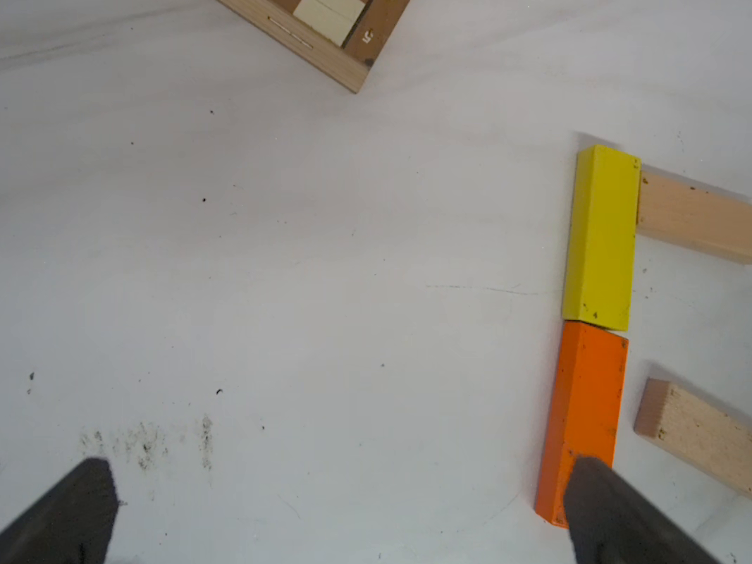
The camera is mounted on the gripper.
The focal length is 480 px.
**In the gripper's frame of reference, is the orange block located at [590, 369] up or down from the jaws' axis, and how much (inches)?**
down 3.1 inches

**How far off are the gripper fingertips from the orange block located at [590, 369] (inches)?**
7.3 inches

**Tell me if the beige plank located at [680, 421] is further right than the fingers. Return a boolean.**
true

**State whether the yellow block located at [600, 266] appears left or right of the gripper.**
right

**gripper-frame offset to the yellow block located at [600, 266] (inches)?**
right 5.2 inches, down 1.7 inches and forward 5.7 inches

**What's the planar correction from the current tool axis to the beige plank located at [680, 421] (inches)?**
right 6.7 inches and down 4.2 inches

